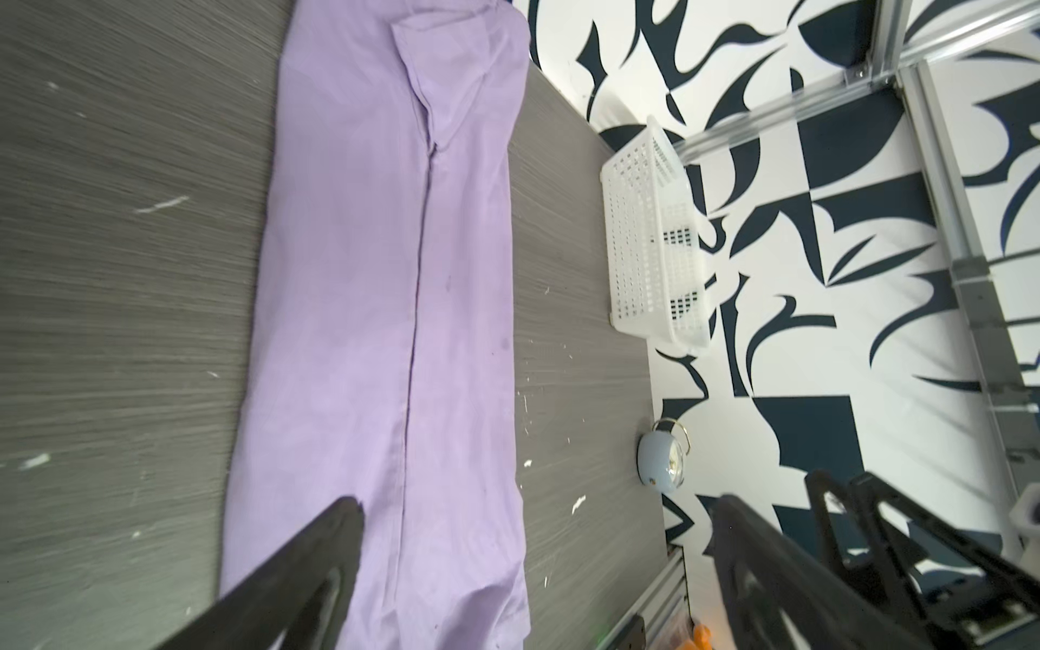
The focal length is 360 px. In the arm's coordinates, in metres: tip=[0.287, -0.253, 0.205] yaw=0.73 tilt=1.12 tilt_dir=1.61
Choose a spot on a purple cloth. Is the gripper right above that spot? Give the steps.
Purple cloth: pixel (377, 409)
Going straight down, the gripper lands at: (259, 476)
Offset right in the picture ≈ 0.065 m
Offset up in the picture ≈ 0.036 m
Picture right, in the arm's axes = (cos(yaw), sin(yaw)) = (cos(0.73), sin(0.73)) = (0.745, 0.667)
Picture up, in the arm's axes = (-sin(yaw), cos(yaw)) = (-0.667, 0.745)
Move = offset right · picture right + offset up · picture up = 0.065 · (0.745, 0.667) + 0.036 · (-0.667, 0.745) = (0.024, 0.070) m
Target = tip + move = (0.287, -0.253) + (0.024, 0.070) = (0.311, -0.183) m
Distance to move = √(0.024² + 0.070²) = 0.074 m
Lined up (within 0.02 m)? 0.074 ≥ 0.02, so no
